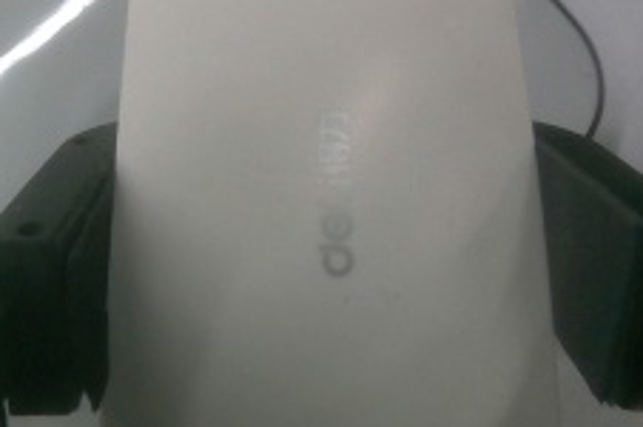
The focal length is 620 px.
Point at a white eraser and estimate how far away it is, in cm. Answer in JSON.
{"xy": [325, 297], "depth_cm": 7.6}
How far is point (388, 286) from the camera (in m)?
0.077
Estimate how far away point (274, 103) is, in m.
0.084
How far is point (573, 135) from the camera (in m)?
0.088
